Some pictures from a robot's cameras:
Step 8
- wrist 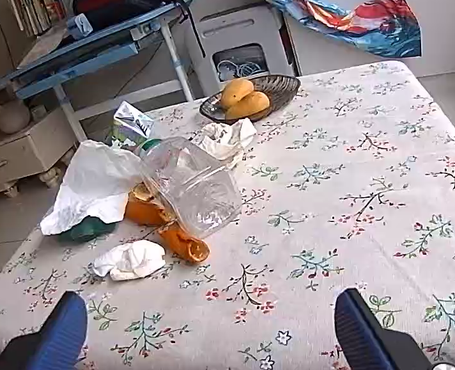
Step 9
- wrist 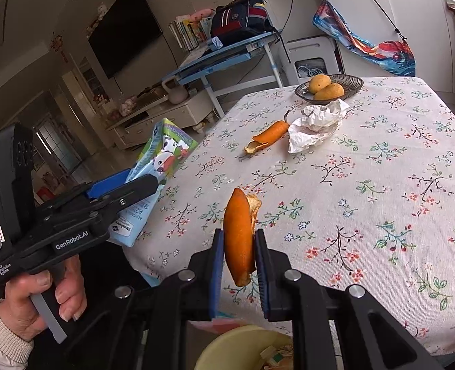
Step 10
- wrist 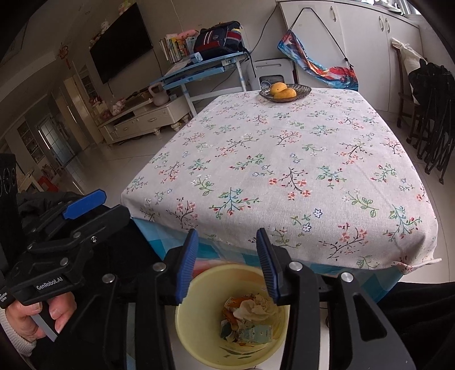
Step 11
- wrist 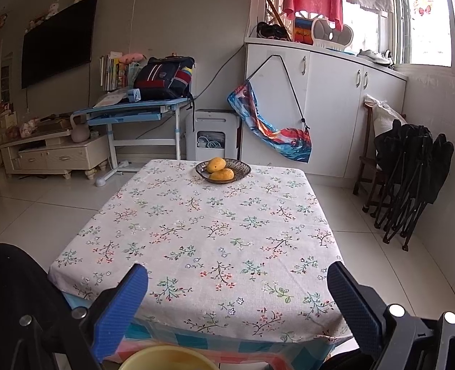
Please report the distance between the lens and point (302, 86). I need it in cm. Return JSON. {"result_cm": 127.6}
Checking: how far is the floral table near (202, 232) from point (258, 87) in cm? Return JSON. {"result_cm": 118.5}
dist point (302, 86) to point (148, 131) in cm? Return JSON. {"result_cm": 120.4}
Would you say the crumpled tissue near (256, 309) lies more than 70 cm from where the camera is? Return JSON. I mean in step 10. {"result": false}
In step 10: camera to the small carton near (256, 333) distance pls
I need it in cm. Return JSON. {"result_cm": 29.3}
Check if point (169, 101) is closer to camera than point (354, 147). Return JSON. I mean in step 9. {"result": false}
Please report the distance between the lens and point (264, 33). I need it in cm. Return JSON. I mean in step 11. {"result_cm": 136.0}
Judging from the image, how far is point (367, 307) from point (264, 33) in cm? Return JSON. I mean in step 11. {"result_cm": 176.9}
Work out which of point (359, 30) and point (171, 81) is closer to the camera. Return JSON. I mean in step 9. {"result": "point (359, 30)"}
